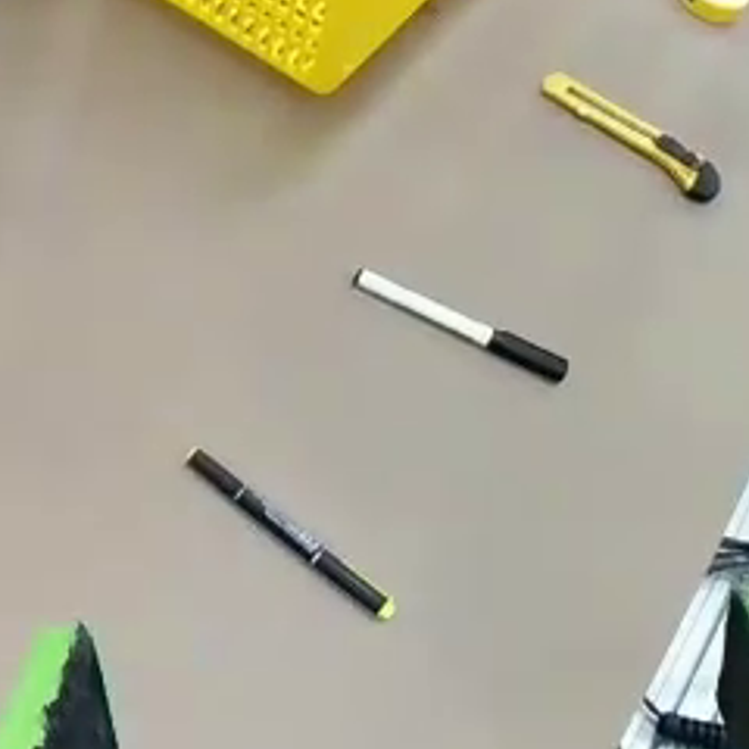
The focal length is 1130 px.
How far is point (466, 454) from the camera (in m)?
0.623
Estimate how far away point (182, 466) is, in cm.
58.3
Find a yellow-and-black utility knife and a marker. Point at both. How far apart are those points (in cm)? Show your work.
Yellow-and-black utility knife: at (644, 138), depth ≈ 77.7 cm
Marker: at (201, 460), depth ≈ 58.3 cm
Gap in the image plane ≈ 34.8 cm
Depth gap = 77.7 - 58.3 = 19.4 cm
Total distance = √(gap in the image plane² + depth gap²) = √(34.8² + 19.4²) = 39.8 cm
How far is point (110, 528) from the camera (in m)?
0.557
